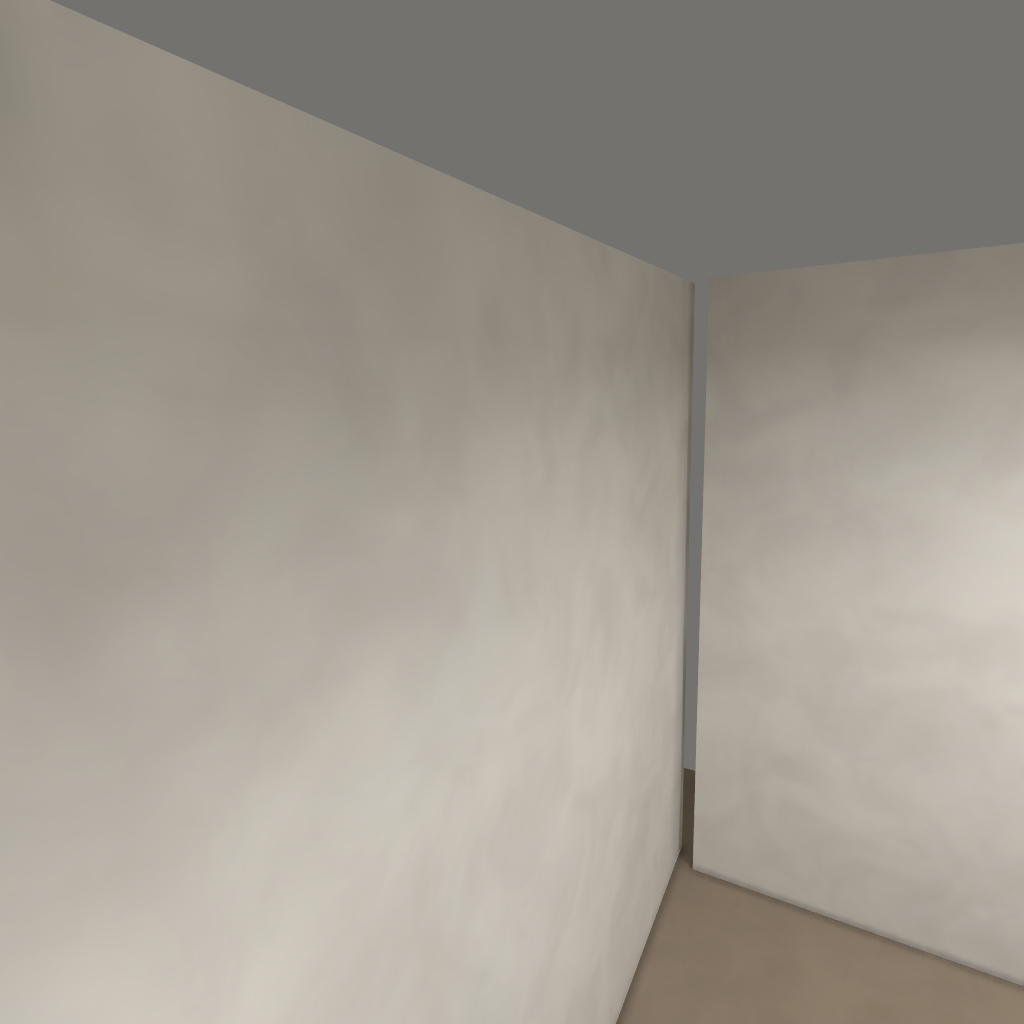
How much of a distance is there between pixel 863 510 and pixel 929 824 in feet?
4.028

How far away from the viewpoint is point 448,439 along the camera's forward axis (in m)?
1.021

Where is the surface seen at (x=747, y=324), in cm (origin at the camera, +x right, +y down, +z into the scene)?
(86.1, -68.5, 221.7)

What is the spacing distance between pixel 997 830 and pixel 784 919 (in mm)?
907

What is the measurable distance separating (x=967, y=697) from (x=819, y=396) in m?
1.177

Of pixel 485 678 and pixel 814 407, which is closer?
pixel 485 678

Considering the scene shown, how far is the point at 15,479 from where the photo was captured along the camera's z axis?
0.497 meters

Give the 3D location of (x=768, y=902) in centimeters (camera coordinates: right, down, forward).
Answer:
(111.4, 169.7, 263.4)

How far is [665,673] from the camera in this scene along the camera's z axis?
243.1cm

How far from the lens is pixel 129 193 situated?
557 mm

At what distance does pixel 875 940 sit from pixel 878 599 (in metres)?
1.435

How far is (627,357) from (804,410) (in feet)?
2.744

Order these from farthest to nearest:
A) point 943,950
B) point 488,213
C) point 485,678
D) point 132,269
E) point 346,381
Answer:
point 943,950, point 485,678, point 488,213, point 346,381, point 132,269

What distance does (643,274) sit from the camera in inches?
72.27

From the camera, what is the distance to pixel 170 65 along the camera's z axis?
58.0 centimetres

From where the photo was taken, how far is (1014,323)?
1853mm

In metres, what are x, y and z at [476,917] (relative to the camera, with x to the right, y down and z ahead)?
(-0.072, 0.819, 1.225)

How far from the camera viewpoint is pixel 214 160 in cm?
62.6

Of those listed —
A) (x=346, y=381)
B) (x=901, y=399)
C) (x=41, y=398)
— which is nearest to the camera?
(x=41, y=398)

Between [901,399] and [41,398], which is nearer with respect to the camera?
[41,398]

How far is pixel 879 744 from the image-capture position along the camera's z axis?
2.306 m

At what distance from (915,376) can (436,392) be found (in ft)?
5.893

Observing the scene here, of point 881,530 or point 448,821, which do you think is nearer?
point 448,821
